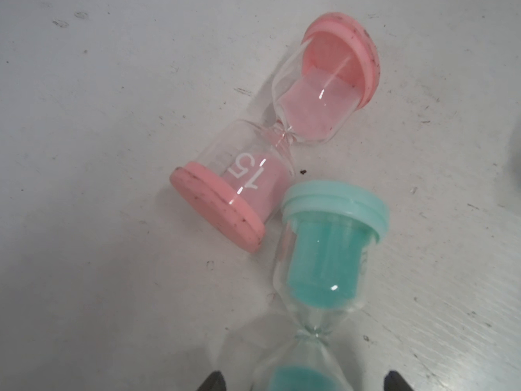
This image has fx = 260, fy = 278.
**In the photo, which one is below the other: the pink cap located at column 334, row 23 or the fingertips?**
The fingertips appear below the pink cap located at column 334, row 23 in the photo.

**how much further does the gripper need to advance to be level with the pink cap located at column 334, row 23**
Around 8.5 centimeters to go.

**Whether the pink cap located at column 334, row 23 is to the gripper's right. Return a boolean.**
true

